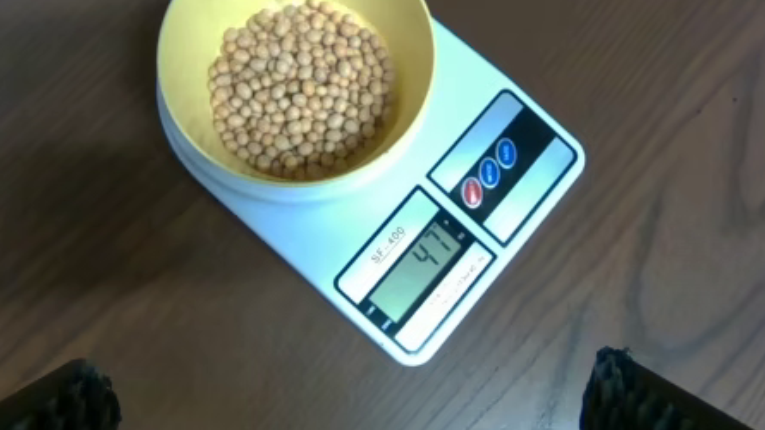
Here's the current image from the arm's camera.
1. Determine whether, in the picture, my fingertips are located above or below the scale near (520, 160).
below
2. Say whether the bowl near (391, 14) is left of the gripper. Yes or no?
no
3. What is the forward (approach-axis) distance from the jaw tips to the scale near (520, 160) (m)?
approximately 0.207 meters
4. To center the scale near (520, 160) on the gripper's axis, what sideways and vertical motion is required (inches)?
3.5 inches to the right, then 1.7 inches down
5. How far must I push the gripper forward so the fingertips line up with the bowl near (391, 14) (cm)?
approximately 20.7 centimeters
